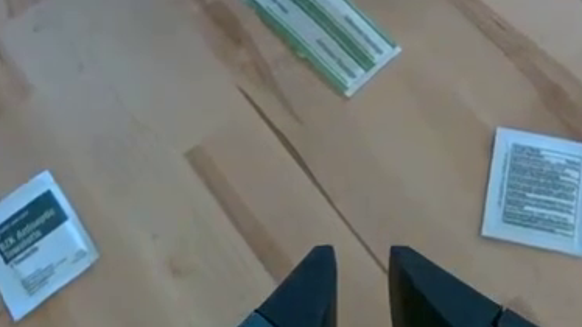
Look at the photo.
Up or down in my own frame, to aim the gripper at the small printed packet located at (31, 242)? down
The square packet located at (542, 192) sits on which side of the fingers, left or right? right
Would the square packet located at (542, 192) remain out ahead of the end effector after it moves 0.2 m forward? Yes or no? no
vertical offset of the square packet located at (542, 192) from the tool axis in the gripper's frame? down by 0.032 m
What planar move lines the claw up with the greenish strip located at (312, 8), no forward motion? left by 0.017 m, then up by 0.050 m
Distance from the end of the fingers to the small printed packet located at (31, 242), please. approx. 0.207 m
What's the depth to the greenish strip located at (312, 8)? approx. 0.272 m
